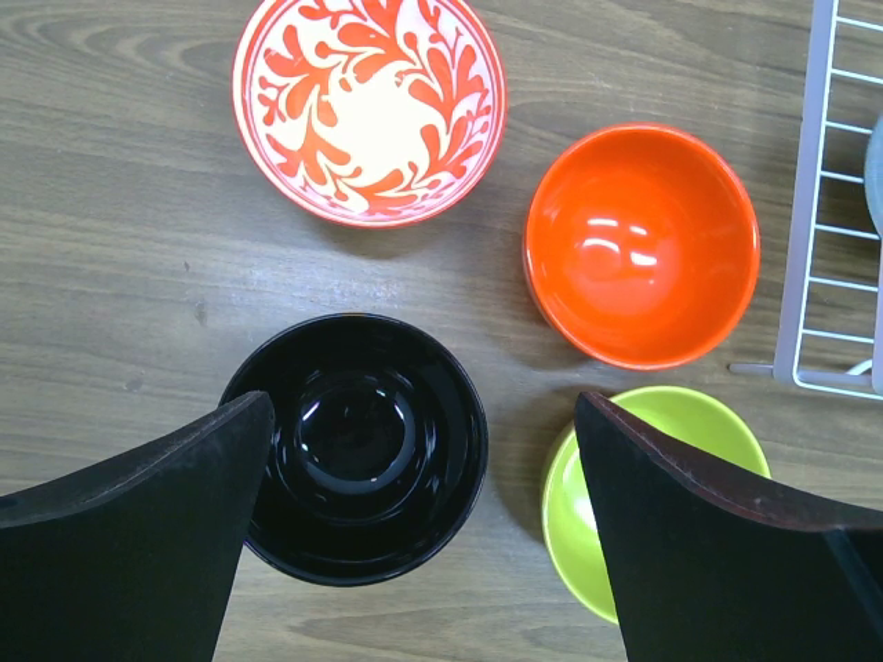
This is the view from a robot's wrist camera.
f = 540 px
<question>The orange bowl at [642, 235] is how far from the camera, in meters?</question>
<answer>0.272 meters</answer>
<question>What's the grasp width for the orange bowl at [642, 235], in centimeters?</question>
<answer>11.0 centimeters</answer>
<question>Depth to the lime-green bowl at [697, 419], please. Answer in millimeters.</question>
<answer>265 millimeters</answer>
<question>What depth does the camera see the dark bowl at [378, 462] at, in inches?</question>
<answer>10.4 inches</answer>
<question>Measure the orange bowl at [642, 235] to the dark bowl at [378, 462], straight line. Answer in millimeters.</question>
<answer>174 millimeters</answer>
